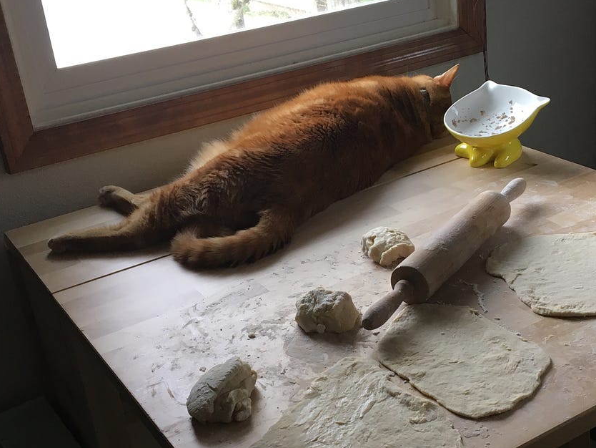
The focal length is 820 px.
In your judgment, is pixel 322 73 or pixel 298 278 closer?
pixel 298 278

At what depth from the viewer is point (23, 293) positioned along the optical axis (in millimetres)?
1571

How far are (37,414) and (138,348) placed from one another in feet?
1.88

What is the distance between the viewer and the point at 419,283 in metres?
1.10

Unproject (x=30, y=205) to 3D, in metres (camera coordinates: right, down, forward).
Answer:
(-0.48, -0.03, 1.54)

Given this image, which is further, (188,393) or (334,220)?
(334,220)

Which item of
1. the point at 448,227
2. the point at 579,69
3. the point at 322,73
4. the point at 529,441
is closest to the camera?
the point at 529,441

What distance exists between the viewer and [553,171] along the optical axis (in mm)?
1485

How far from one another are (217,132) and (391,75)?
1.36 feet

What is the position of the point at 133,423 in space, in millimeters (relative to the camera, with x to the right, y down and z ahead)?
(-300, 367, 1534)

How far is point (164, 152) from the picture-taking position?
1.62m

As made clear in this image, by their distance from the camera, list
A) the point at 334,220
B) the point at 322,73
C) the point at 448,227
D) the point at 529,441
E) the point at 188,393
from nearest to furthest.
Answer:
the point at 529,441
the point at 188,393
the point at 448,227
the point at 334,220
the point at 322,73

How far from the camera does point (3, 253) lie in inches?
60.9

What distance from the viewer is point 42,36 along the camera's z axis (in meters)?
1.50

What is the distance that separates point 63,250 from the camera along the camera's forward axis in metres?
1.40

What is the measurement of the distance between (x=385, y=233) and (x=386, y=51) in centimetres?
66

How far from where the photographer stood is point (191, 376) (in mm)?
1036

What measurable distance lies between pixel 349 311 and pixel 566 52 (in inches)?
50.6

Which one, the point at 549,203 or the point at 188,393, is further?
the point at 549,203

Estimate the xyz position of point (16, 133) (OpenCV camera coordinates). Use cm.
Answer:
(-48, -16, 148)

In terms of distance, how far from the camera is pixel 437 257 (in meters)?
1.11

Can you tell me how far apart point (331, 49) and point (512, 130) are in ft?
1.49

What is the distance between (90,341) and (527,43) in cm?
134
